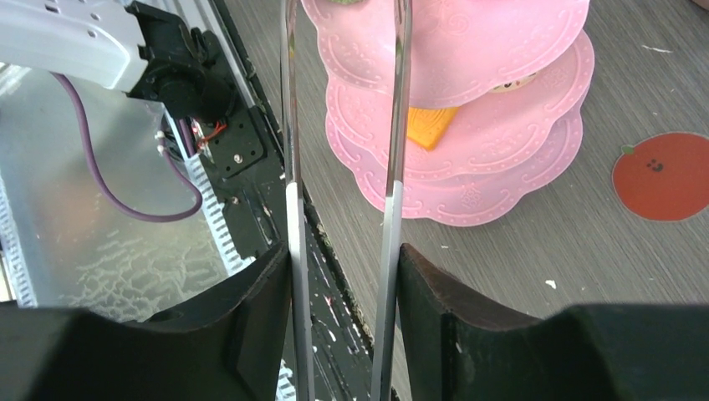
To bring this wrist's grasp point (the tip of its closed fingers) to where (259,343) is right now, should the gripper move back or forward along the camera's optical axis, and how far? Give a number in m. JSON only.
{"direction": "back", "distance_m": 0.059}

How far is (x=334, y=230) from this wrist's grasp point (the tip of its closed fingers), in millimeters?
272

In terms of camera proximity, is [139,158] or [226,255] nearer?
[226,255]

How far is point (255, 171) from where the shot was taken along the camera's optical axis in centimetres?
45.4

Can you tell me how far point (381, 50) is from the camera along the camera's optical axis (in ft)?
0.65

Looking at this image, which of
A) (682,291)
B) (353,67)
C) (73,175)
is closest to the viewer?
(353,67)

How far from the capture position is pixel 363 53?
7.87 inches

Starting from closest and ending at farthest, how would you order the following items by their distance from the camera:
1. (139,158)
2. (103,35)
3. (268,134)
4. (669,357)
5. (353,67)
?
(669,357) → (353,67) → (103,35) → (268,134) → (139,158)

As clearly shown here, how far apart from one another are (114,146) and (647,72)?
0.66 metres

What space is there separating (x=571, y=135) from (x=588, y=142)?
2.8cm

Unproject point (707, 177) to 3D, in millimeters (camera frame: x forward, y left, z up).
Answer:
(318, -317, 24)

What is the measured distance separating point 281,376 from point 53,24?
1.300ft

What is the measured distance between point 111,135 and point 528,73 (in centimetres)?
57.1

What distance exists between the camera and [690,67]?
0.33 m

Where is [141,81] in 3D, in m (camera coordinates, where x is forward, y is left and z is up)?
(0.334, 0.194, 0.115)

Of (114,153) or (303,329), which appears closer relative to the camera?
(303,329)

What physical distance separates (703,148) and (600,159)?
7.9 centimetres

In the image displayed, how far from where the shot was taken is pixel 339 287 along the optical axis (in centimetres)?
41.5

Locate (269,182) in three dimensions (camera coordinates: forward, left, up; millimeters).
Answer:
(448, 100, 28)

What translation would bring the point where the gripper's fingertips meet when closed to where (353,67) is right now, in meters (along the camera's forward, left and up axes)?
(0.049, -0.005, 0.094)

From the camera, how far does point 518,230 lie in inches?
14.26

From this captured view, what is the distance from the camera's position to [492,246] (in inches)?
14.51

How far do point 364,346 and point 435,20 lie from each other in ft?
1.09

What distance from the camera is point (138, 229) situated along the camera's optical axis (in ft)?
1.66

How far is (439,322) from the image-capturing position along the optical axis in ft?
0.24

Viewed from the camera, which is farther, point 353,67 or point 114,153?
point 114,153

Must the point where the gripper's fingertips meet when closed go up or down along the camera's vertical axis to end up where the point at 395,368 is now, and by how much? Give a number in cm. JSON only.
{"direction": "down", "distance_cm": 15.8}
